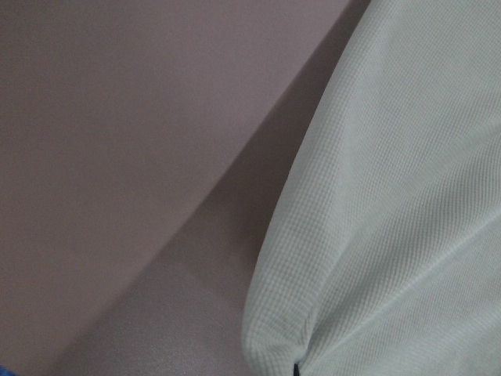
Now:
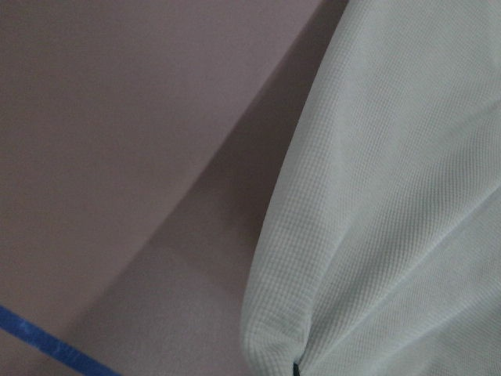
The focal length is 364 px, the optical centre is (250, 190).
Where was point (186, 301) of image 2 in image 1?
[167, 357]
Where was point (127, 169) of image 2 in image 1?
[108, 215]
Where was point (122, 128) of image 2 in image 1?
[103, 172]
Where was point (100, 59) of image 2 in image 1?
[82, 100]
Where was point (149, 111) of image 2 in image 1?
[133, 154]
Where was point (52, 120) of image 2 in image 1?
[28, 163]
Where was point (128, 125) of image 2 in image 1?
[110, 169]
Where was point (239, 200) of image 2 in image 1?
[227, 248]
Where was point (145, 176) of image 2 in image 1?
[126, 223]
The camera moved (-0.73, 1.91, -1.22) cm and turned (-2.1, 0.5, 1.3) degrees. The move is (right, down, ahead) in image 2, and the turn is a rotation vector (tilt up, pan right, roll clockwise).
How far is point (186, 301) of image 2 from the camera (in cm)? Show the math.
In image 1: (167, 357)
Lens distortion: small
With the camera's turn undone = (167, 357) rotated by (2.1, -0.5, -1.3) degrees = (169, 343)
Disparity in y = 343 - 301 = 42 px
Pixels from centre = 343 - 190 = 153 px
Depth = (focal length * move down - pixels from centre * move ahead) / disparity = (364 * 1.91 - 153 * (-1.22)) / 42 = (695.24 - (-186.66)) / 42 = 881.9 / 42 = 21.0 cm
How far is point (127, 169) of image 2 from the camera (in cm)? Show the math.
In image 1: (108, 215)
Lens distortion: small
With the camera's turn undone = (108, 215) rotated by (2.1, -0.5, -1.3) degrees = (105, 205)
Disparity in y = 205 - 169 = 36 px
Pixels from centre = 205 - 190 = 15 px
Depth = (focal length * move down - pixels from centre * move ahead) / disparity = (364 * 1.91 - 15 * (-1.22)) / 36 = (695.24 - (-18.3)) / 36 = 713.54 / 36 = 19.8 cm
